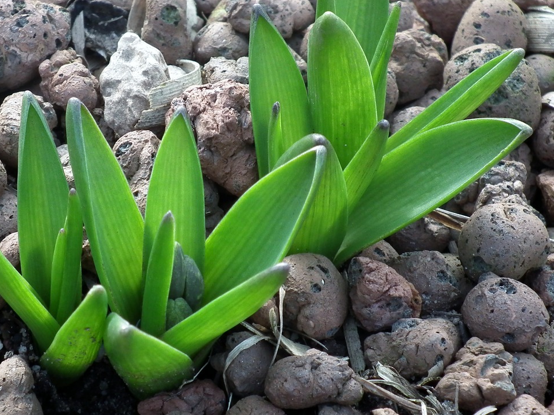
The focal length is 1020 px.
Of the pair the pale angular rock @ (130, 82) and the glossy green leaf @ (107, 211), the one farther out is the pale angular rock.
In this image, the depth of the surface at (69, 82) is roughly 30.3 cm.
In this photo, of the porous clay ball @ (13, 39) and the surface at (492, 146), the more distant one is the porous clay ball @ (13, 39).
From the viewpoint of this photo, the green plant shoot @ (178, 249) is 24.5 cm away.
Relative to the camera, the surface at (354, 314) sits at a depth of 26.9 cm.
